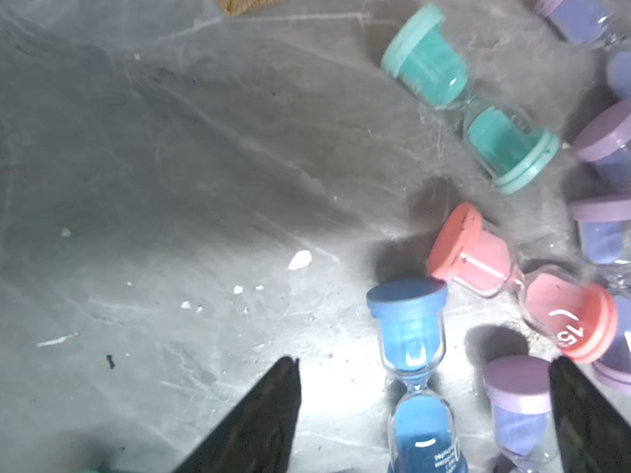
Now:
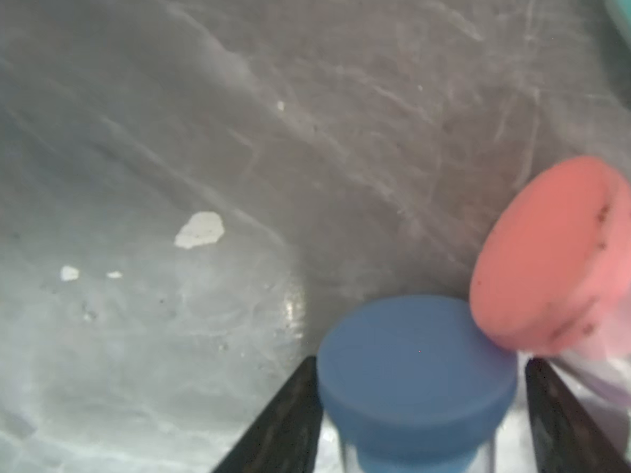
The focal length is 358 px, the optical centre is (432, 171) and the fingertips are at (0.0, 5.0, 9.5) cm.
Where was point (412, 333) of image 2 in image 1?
[404, 285]
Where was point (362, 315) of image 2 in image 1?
[381, 285]
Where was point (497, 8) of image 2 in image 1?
[424, 146]
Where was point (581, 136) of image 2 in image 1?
[469, 194]
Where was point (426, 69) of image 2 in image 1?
[397, 174]
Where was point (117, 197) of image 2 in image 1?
[262, 248]
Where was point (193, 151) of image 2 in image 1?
[297, 223]
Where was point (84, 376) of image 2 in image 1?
[242, 344]
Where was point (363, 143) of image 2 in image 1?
[373, 209]
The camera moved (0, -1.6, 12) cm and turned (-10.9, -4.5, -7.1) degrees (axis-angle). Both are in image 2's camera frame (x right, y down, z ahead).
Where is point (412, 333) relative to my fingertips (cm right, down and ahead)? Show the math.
Same point in image 1: (404, 285)
Lens distortion: small
With the camera's turn undone = (404, 285) rotated by (10.9, 4.5, 7.1) degrees = (424, 211)
Parallax in y = 211 - 333 = -122 px
Pixels from centre = 211 - 171 = 40 px
Depth = (focal length * move down - pixels from centre * move ahead) / parallax = (358 * (-1.6) - 40 * 12) / (-122) = (-572.8 - 480) / (-122) = -1052.8 / (-122) = 8.6 cm
Right of the camera: about -0.5 cm
Down from the camera: about 3.7 cm
From the fingertips = (right, down, depth) - fingertips = (-0.5, 3.7, 8.6) - (0.0, 5.0, 9.5) = (-0.5, -1.3, -0.9) cm
Would the fingertips close on that exact spot? maybe
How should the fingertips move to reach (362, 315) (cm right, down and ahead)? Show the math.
Same point in image 1: (381, 285)
Lens distortion: small
With the camera's turn undone = (381, 285) rotated by (10.9, 4.5, 7.1) degrees = (402, 208)
Parallax in y = 208 - 315 = -107 px
Pixels from centre = 208 - 171 = 37 px
Depth = (focal length * move down - pixels from centre * move ahead) / parallax = (358 * (-1.6) - 37 * 12) / (-107) = (-572.8 - 444) / (-107) = -1016.8 / (-107) = 9.5 cm
Right of the camera: about -1.9 cm
Down from the camera: about 3.6 cm
From the fingertips = (right, down, depth) - fingertips = (-1.9, 3.6, 9.5) - (0.0, 5.0, 9.5) = (-1.9, -1.4, 0.0) cm
Would the fingertips close on that exact spot? maybe
